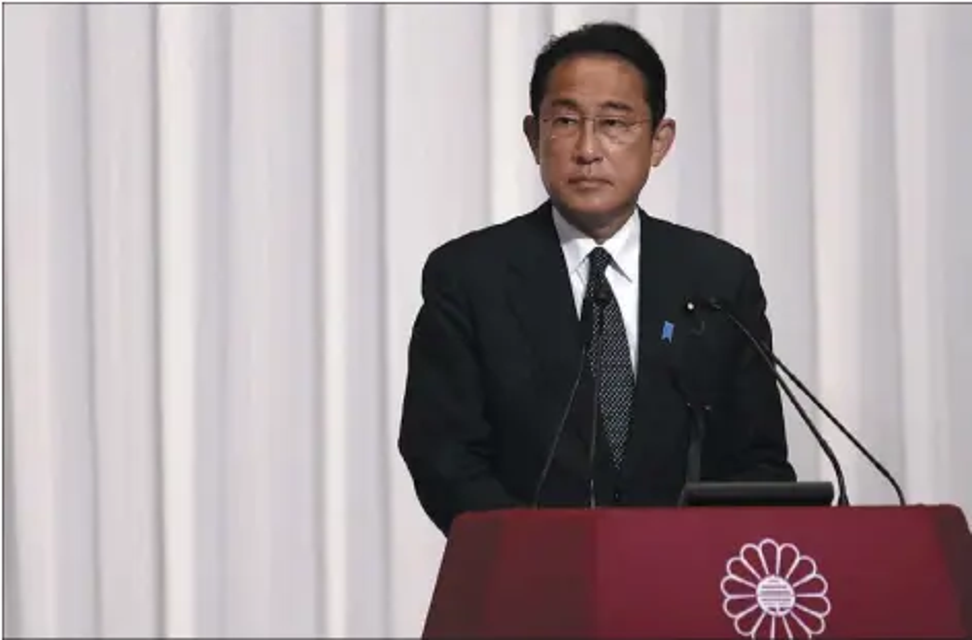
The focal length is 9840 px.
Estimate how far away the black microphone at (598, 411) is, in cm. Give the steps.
Edge pixels: (597, 298), (597, 506)
Real size across the line of sight ~ 24.1 cm
Size in pixels = 506 - 298 = 208 px
Distance = focal length * real size / size in pixels = 9840 * 24.1 / 208 = 1140.1 cm
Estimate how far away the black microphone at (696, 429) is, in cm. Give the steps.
Edge pixels: (685, 365), (698, 482)
Real size across the line of sight ~ 13.6 cm
Size in pixels = sqrt((698 - 685)**2 + (482 - 365)**2) = 118 px
Distance = focal length * real size / size in pixels = 9840 * 13.6 / 118 = 1134.1 cm
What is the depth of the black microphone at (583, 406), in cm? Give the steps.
Edge pixels: (591, 317), (545, 507)
Real size across the line of sight ~ 22.6 cm
Size in pixels = sqrt((591 - 545)**2 + (507 - 317)**2) = 195 px
Distance = focal length * real size / size in pixels = 9840 * 22.6 / 195 = 1140.4 cm
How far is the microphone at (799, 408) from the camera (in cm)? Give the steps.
Edge pixels: (705, 299), (903, 505)
Real size across the line of sight ~ 32.4 cm
Size in pixels = sqrt((903 - 705)**2 + (505 - 299)**2) = 286 px
Distance = focal length * real size / size in pixels = 9840 * 32.4 / 286 = 1114.7 cm
